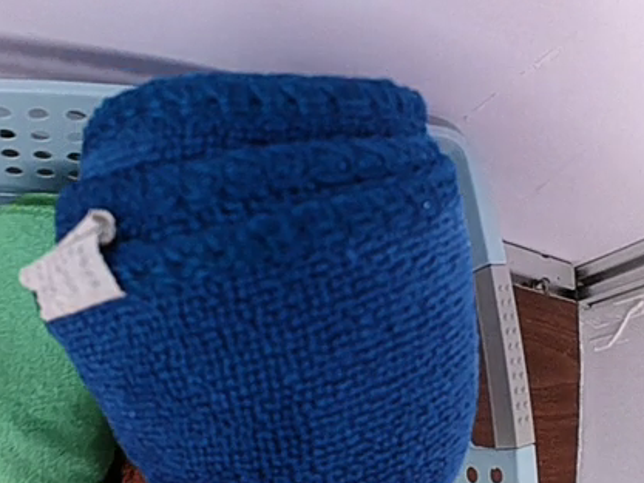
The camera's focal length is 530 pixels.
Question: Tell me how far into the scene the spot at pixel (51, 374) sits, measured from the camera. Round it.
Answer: 15 centimetres.

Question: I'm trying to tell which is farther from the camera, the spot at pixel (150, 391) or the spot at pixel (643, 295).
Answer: The spot at pixel (643, 295).

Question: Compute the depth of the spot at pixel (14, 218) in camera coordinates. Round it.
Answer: 16 centimetres.

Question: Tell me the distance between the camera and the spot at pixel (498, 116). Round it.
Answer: 23 centimetres.

